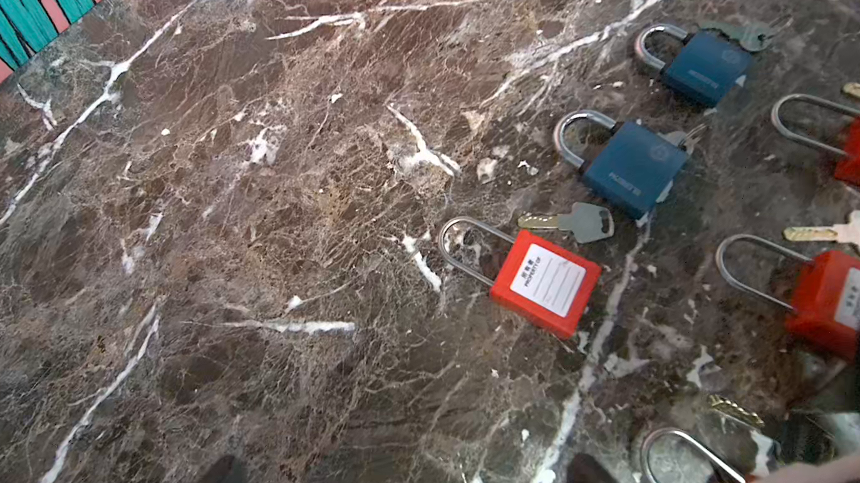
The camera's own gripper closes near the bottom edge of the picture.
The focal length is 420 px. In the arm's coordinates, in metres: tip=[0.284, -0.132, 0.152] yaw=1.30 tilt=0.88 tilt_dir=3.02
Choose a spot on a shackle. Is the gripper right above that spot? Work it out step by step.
Shackle: pixel (646, 454)
Going straight down, the gripper lands at: (445, 448)
Offset right in the image ≈ 0.097 m
Offset up in the image ≈ -0.003 m
Image right, in the arm's axes = (cos(yaw), sin(yaw)) = (cos(1.30), sin(1.30)) = (0.267, 0.964)
Image up, in the arm's axes = (-sin(yaw), cos(yaw)) = (-0.964, 0.267)
Move = offset right × image right + offset up × image up = 0.097 × (0.267, 0.964) + (-0.003) × (-0.964, 0.267) = (0.029, 0.093) m
Goal = tip + move = (0.284, -0.132) + (0.029, 0.093) = (0.313, -0.039) m
Distance to move = √(0.029² + 0.093²) = 0.097 m
Lined up (within 0.02 m)? 0.097 ≥ 0.02, so no
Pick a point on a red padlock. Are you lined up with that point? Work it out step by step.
Red padlock: pixel (545, 282)
Going straight down, the gripper lands at: (445, 448)
Offset right in the image ≈ 0.058 m
Offset up in the image ≈ 0.074 m
Image right, in the arm's axes = (cos(yaw), sin(yaw)) = (cos(1.30), sin(1.30)) = (0.267, 0.964)
Image up, in the arm's axes = (-sin(yaw), cos(yaw)) = (-0.964, 0.267)
Move = offset right × image right + offset up × image up = 0.058 × (0.267, 0.964) + 0.074 × (-0.964, 0.267) = (-0.056, 0.076) m
Goal = tip + move = (0.284, -0.132) + (-0.056, 0.076) = (0.228, -0.056) m
Distance to move = √((-0.056)² + 0.076²) = 0.094 m
Lined up (within 0.02 m)? 0.094 ≥ 0.02, so no
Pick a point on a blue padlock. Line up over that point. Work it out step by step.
Blue padlock: pixel (637, 164)
Going straight down, the gripper lands at: (445, 448)
Offset right in the image ≈ 0.116 m
Offset up in the image ≈ 0.136 m
Image right, in the arm's axes = (cos(yaw), sin(yaw)) = (cos(1.30), sin(1.30)) = (0.267, 0.964)
Image up, in the arm's axes = (-sin(yaw), cos(yaw)) = (-0.964, 0.267)
Move = offset right × image right + offset up × image up = 0.116 × (0.267, 0.964) + 0.136 × (-0.964, 0.267) = (-0.100, 0.148) m
Goal = tip + move = (0.284, -0.132) + (-0.100, 0.148) = (0.184, 0.016) m
Distance to move = √((-0.100)² + 0.148²) = 0.179 m
Already lined up (within 0.02 m)? 0.179 ≥ 0.02, so no
